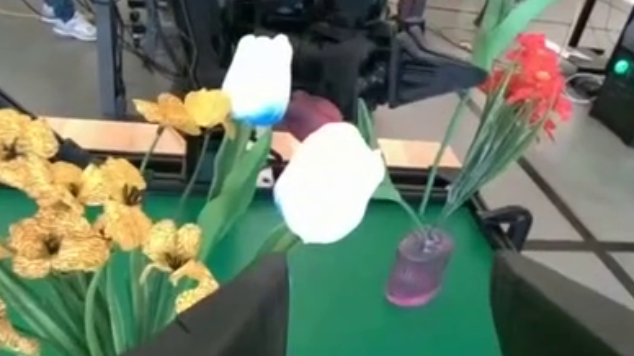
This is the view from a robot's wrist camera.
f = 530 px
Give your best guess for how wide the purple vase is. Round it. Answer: 5 centimeters
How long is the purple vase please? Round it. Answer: 9 centimeters
